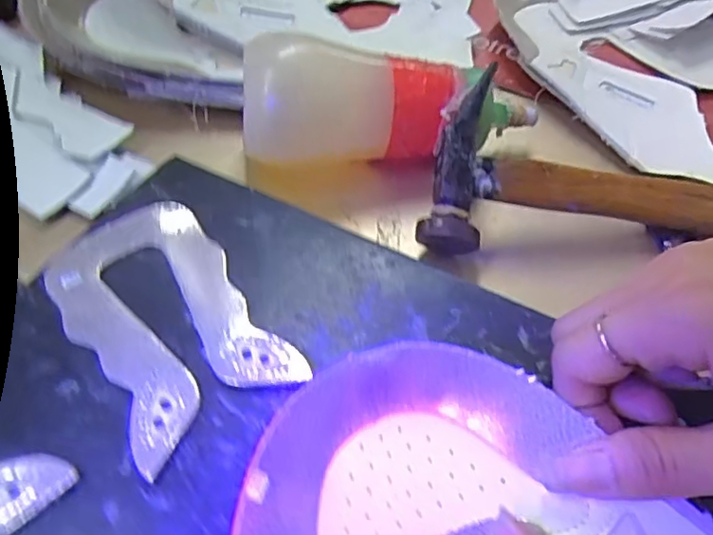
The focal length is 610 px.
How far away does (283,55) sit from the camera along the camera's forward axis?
0.294 meters

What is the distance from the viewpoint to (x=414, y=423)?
0.698 feet

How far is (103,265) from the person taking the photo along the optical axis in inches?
10.05

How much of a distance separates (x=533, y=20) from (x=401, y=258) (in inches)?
10.10

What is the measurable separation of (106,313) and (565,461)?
0.178 meters

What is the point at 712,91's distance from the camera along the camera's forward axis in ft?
1.247

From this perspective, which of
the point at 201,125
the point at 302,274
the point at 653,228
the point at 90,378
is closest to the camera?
the point at 90,378

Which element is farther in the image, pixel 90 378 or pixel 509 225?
pixel 509 225

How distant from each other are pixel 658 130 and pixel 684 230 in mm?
82

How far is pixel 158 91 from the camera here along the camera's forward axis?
1.135 ft

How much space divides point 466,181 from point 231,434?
0.496 feet

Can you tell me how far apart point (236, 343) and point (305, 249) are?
5.7cm

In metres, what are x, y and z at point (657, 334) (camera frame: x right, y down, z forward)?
(0.088, 0.020, 0.178)

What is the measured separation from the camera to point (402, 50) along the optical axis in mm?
402

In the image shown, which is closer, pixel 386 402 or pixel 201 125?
pixel 386 402

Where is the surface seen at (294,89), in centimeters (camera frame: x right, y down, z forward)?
(-3.1, -8.9, 30.3)

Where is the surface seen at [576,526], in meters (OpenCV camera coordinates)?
(0.070, 0.082, 0.192)

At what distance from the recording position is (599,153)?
345mm

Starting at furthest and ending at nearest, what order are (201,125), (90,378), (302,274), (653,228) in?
(201,125) → (653,228) → (302,274) → (90,378)

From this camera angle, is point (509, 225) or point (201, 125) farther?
point (201, 125)

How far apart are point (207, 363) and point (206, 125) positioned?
16.9cm

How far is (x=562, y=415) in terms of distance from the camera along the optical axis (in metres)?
0.200

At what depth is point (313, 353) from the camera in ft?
0.758
